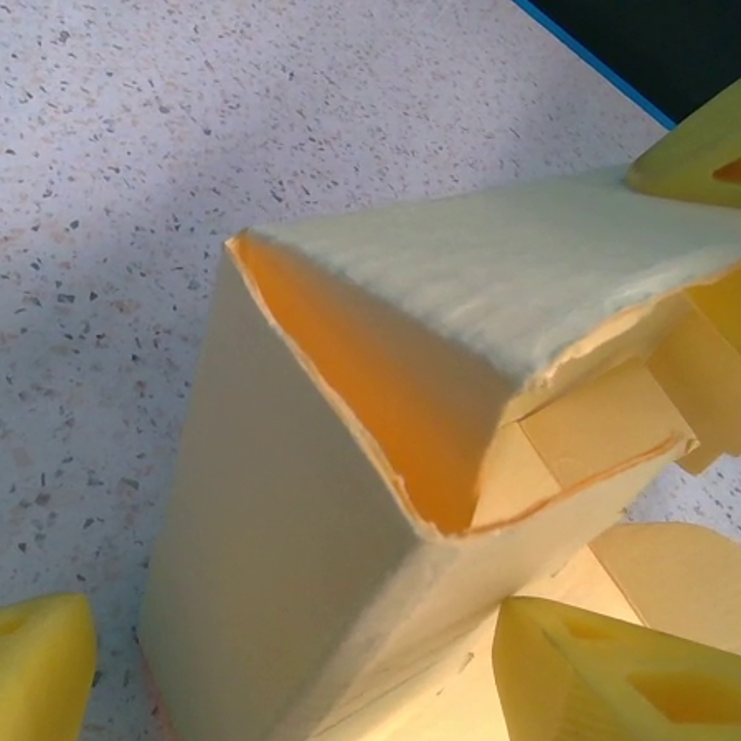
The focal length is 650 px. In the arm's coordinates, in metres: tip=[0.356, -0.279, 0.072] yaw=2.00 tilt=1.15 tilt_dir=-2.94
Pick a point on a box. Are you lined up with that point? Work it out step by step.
Box: at (301, 494)
Where the gripper would land if lowered straight down: (292, 629)
Offset right in the image ≈ -0.014 m
Offset up in the image ≈ 0.004 m
Image right, in the arm's axes = (cos(yaw), sin(yaw)) = (cos(2.00), sin(2.00)) = (-0.416, 0.909)
Image up, in the arm's axes = (-sin(yaw), cos(yaw)) = (-0.909, -0.416)
Move = offset right × image right + offset up × image up = -0.014 × (-0.416, 0.909) + 0.004 × (-0.909, -0.416) = (0.002, -0.014) m
Goal = tip + move = (0.356, -0.279) + (0.002, -0.014) = (0.358, -0.293) m
Length of the move = √(0.002² + (-0.014)²) = 0.014 m
Lined up (within 0.02 m)? 0.014 < 0.02, so yes
